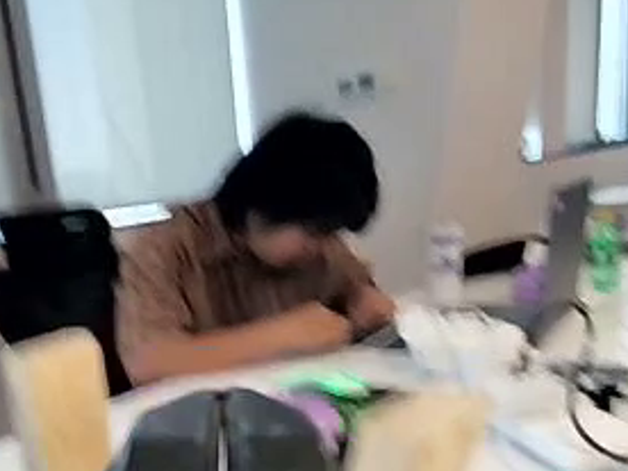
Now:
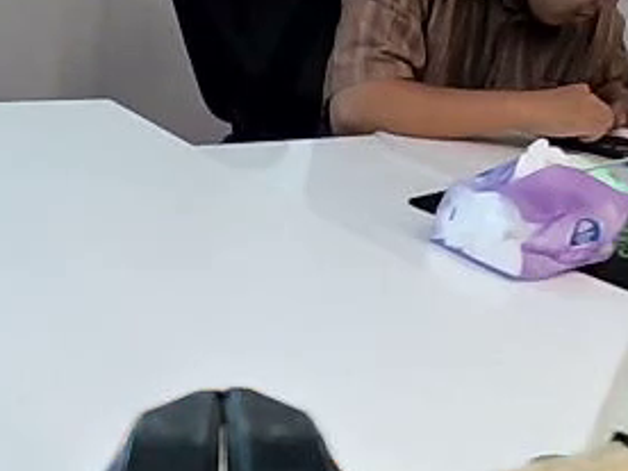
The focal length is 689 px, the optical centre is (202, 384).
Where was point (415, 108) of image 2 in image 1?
[189, 352]
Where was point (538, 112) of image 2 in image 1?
[288, 331]
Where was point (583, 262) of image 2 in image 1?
hidden
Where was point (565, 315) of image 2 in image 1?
out of view
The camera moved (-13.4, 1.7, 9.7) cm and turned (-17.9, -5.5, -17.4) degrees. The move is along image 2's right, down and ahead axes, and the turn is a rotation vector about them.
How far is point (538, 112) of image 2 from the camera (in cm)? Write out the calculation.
Match in image 1: (288, 331)
Lens distortion: small
Corrected for the turn = (288, 331) rotated by (17.9, 5.5, 17.4) degrees = (412, 144)
Disparity in x = 412 - 538 = -126 px
Pixels from centre = 412 - 202 = 210 px
Depth = (focal length × move right - pixels from centre × move ahead) / disparity = (689 × (-13.4) - 210 × 9.7) / (-126) = (-9232.6 - 2037) / (-126) = -11269.6 / (-126) = 89.4 cm
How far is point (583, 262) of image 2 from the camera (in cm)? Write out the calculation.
Match in image 1: hidden, so can't triangulate
Estimated depth ≈ 57.5 cm
